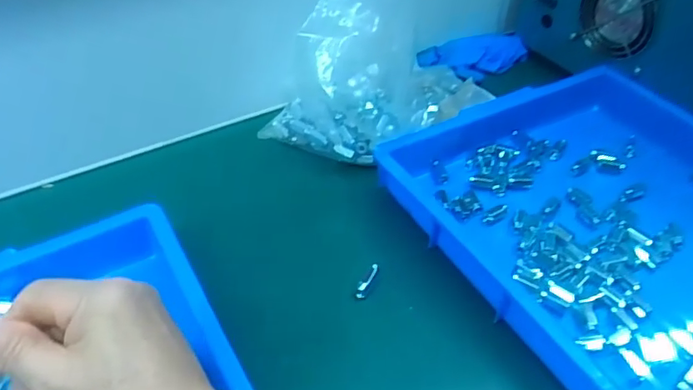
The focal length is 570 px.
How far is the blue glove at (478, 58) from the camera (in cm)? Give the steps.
Endpoints: (418, 65), (525, 47)
True size ≈ 12.6 cm
Size in the image = √((525 - 418)² + (65 - 47)²) = 109 px
Depth = focal length × true size / size in the image = 570 × 12.6 / 109 = 65.9 cm
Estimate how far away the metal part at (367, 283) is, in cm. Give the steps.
Endpoints: (375, 263), (358, 299)
True size ≈ 3.1 cm
Size in the image = √((375 - 358)² + (299 - 263)²) = 40 px
Depth = focal length × true size / size in the image = 570 × 3.1 / 40 = 44.2 cm
